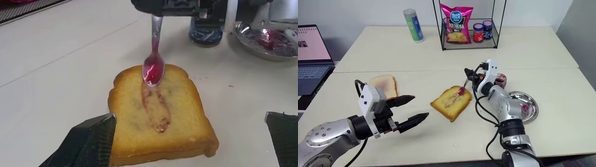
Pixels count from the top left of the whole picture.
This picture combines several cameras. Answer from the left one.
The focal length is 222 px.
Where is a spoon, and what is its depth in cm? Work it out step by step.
Pixel: (154, 59)
Endpoints: (153, 15), (153, 86)
Size in pixels = 86 − 15 = 71 px
Actual size ≈ 8.5 cm
Depth = focal length × actual size / size in pixels = 222 × 8.5 / 71 = 26.6 cm
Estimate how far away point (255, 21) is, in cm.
23.8
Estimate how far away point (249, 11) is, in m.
0.229
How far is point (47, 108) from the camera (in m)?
0.256
